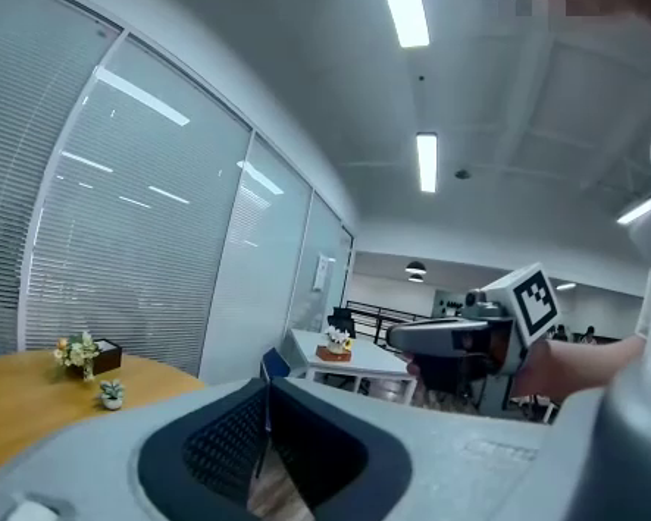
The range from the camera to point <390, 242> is 4.72 m.
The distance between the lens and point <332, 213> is 3.52 m.
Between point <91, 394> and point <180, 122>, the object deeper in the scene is point <180, 122>.
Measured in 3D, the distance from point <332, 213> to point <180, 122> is 2.67 m.
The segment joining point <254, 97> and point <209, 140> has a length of 0.74 m.
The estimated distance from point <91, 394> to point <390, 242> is 4.87 m.
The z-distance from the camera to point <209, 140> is 1.25 m.
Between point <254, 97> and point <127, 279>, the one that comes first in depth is point <127, 279>.
